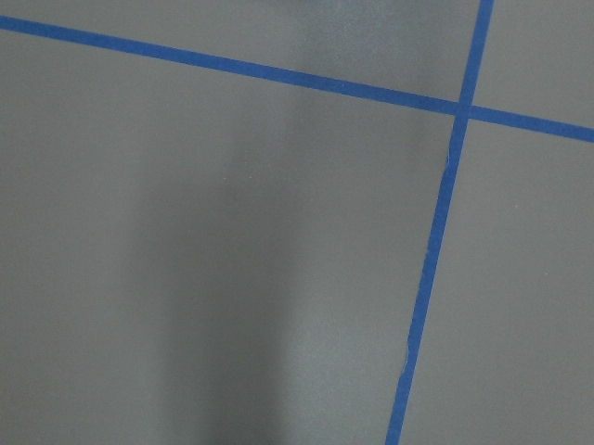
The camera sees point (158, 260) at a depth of 33cm.
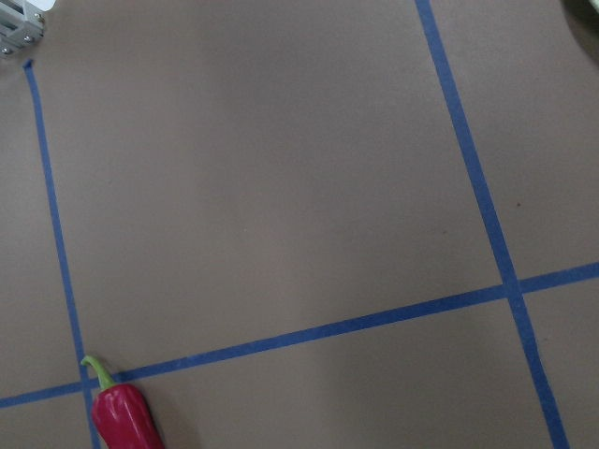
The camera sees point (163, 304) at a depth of 40cm.
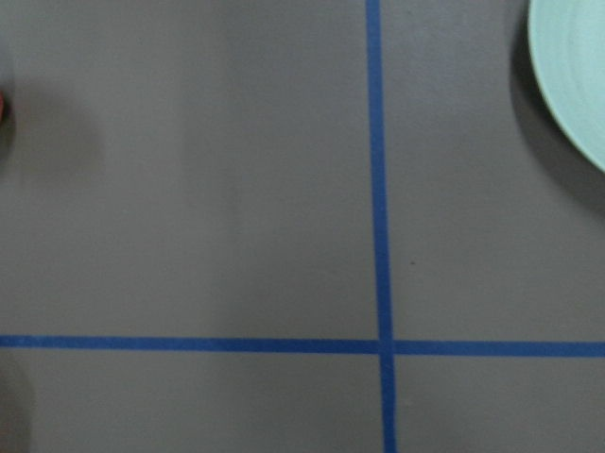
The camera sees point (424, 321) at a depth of 30cm.
